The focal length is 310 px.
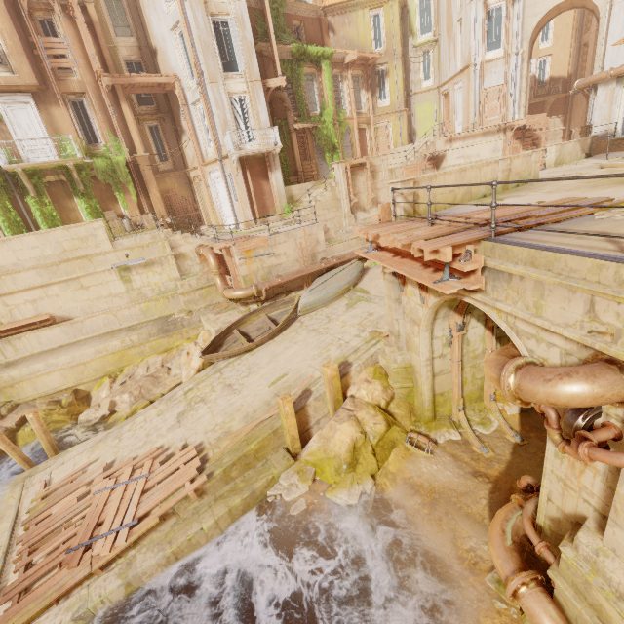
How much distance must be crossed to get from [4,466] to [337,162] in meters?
23.5

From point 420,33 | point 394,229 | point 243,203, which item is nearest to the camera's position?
point 394,229

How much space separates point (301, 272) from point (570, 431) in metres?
13.9

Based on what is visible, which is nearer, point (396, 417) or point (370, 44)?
point (396, 417)

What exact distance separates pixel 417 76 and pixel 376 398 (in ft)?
107

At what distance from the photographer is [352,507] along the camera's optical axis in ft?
28.0

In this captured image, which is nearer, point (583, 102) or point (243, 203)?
point (243, 203)

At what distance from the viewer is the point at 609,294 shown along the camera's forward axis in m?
3.79

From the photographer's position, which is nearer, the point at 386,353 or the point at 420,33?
the point at 386,353

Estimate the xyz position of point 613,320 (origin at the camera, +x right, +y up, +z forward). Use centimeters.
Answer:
(371, -10, 384)

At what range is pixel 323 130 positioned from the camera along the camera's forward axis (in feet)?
82.8

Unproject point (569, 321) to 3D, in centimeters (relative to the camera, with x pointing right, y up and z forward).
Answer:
(363, -13, 439)

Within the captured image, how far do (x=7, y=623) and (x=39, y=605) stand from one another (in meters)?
0.72

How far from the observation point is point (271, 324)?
15.2 m

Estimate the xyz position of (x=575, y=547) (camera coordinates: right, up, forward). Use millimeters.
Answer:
(3979, -3552, 4707)

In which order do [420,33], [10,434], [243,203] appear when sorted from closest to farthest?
[10,434] → [243,203] → [420,33]

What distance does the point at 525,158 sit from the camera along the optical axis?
39.7 feet

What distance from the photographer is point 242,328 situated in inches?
603

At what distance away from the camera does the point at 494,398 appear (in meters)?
10.1

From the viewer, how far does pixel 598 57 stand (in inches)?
852

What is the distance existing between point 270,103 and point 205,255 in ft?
44.3

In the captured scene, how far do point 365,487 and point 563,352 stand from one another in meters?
6.40

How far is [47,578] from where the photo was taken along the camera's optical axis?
309 inches
